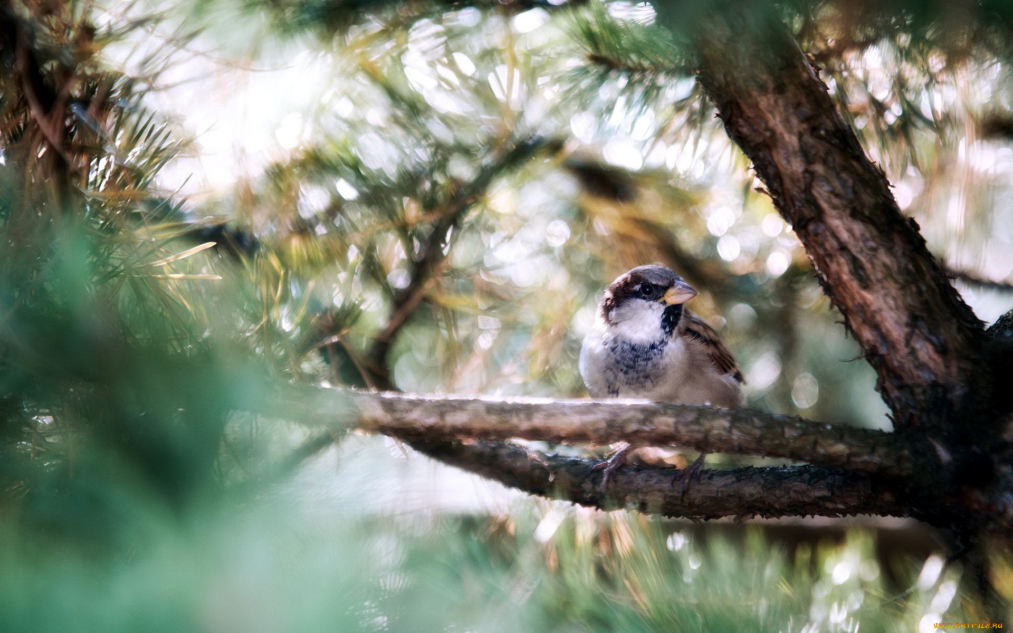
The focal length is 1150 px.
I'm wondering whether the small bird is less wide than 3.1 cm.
Nope.
